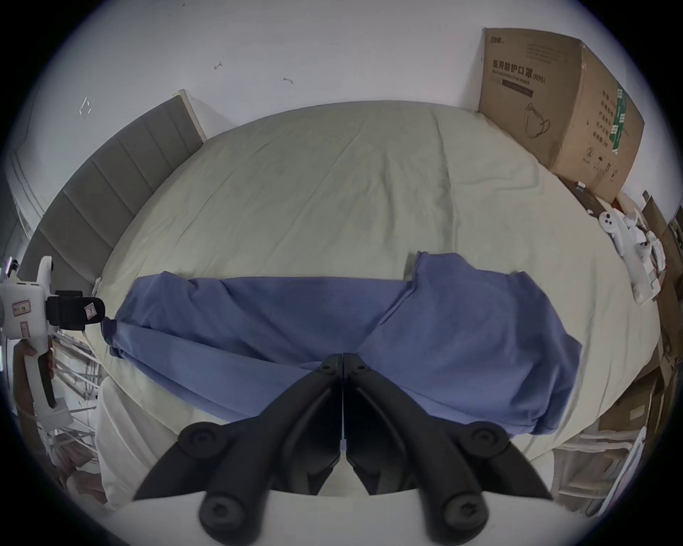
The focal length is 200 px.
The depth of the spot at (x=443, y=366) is 15 cm.
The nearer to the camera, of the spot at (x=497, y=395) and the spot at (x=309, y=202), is the spot at (x=497, y=395).
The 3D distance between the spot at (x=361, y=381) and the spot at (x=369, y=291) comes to 13 cm.
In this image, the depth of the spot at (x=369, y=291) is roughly 20 cm.
